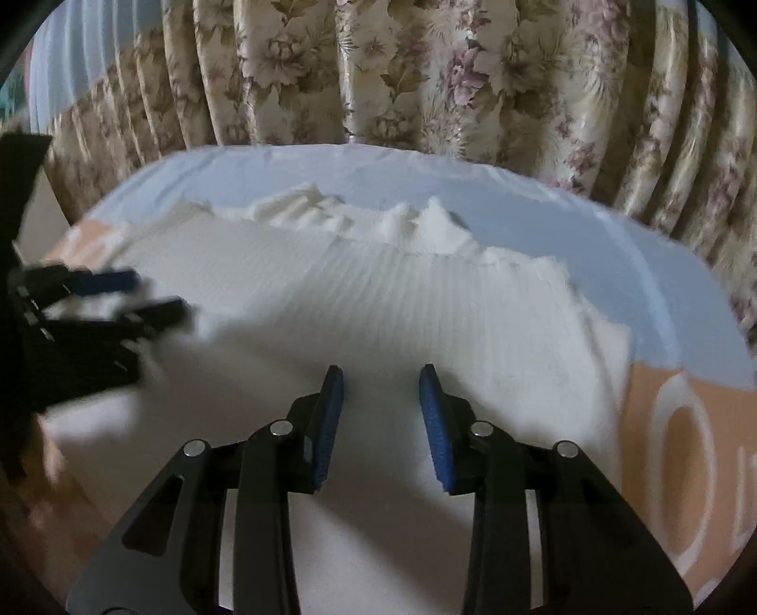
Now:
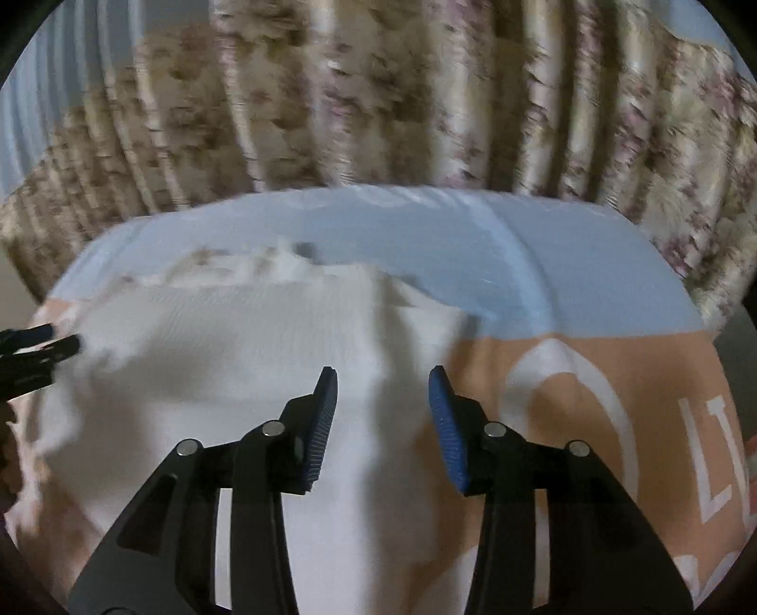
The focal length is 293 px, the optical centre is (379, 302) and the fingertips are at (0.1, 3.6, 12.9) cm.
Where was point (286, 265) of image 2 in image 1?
[447, 235]
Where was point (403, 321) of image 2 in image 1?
[594, 331]
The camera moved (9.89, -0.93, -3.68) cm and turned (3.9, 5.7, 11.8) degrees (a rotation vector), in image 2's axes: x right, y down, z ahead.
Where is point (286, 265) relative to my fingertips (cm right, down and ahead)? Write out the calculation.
In image 1: (447, 235)
Lens distortion: small
Without the rotation = (447, 235) rotated by (-3.9, -5.7, -11.8) degrees = (404, 247)
Disparity in x = 404 - 286 = 118 px
Pixels from centre = 404 - 379 = 25 px
Depth = (focal length × move right - pixels from centre × move ahead) / disparity = (293 × 9.89 - 25 × (-3.68)) / 118 = (2897.77 - (-92)) / 118 = 2989.77 / 118 = 25.3 cm
Right of the camera ≈ -8.4 cm
Down from the camera ≈ -3.4 cm
Offset = (right, down, depth) - fingertips = (-8.4, -3.4, 25.3) - (0.1, 3.6, 12.9) = (-8.5, -7.0, 12.4) cm
Would the fingertips close on that exact spot? no
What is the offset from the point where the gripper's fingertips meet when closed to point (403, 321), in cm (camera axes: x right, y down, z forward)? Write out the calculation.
In image 1: (594, 331)
Lens distortion: too large to triangulate
Estimated depth ≈ 18.9 cm
Right of the camera = (x - centre x) × depth / focal length = (403 - 379) × 18.9 / 293 = 1.5 cm
Down from the camera = (y - centre y) × depth / focal length = (321 - 302) × 18.9 / 293 = 1.2 cm
Offset = (right, down, depth) - fingertips = (1.5, 1.2, 18.9) - (0.1, 3.6, 12.9) = (1.4, -2.4, 6.0) cm
Would the fingertips close on that exact spot? no
